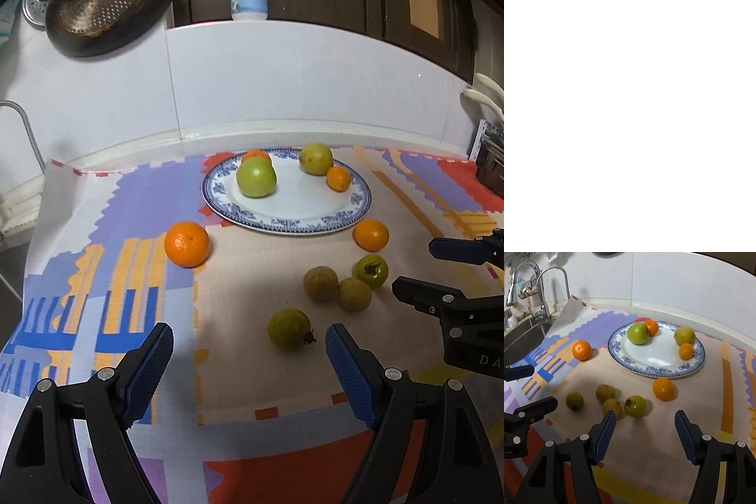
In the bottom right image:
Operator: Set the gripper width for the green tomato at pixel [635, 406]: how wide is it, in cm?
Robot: Best guess: 2.7 cm.
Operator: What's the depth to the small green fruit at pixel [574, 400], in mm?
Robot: 150 mm.
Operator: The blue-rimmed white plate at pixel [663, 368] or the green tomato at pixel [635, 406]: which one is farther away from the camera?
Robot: The blue-rimmed white plate, it's more distant.
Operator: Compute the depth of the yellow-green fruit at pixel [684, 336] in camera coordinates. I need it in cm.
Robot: About 25.1 cm from the camera.
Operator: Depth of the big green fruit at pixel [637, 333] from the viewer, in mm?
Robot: About 246 mm.
